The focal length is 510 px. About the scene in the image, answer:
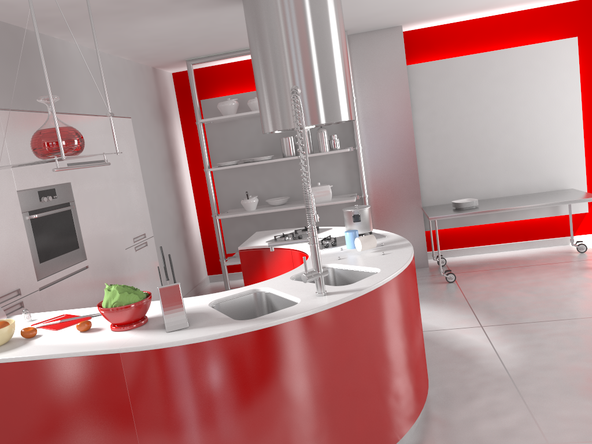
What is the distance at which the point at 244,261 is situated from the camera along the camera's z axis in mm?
3722

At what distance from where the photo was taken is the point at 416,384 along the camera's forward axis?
262cm

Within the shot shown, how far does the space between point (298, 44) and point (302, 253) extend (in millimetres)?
1304

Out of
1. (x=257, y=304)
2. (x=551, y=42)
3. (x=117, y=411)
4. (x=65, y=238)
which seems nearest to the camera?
(x=117, y=411)

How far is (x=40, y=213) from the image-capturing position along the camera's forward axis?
3.40m

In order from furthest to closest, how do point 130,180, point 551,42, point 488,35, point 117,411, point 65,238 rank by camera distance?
point 488,35, point 551,42, point 130,180, point 65,238, point 117,411

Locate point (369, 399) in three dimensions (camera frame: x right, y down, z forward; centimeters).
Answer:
(33, 79, 228)

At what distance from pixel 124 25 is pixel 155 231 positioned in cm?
206

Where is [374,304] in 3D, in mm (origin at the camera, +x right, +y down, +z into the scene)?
(354, 372, 2298)

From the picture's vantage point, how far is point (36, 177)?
3458 millimetres

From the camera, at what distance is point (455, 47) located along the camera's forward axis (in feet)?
18.4

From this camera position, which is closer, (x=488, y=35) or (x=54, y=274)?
(x=54, y=274)

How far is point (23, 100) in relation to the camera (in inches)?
135

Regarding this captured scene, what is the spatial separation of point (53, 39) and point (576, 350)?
14.0 feet

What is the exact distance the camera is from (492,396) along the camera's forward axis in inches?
114

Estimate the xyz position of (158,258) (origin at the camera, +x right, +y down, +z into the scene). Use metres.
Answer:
(-1.38, 0.37, 5.14)

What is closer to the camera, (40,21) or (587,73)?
(40,21)

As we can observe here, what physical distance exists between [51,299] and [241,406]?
80.3 inches

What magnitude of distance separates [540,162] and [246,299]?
4165 millimetres

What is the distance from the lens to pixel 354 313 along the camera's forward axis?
221 centimetres

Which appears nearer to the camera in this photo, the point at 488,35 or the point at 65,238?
the point at 65,238

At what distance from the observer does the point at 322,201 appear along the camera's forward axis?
17.7 feet

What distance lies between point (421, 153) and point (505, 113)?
94 centimetres
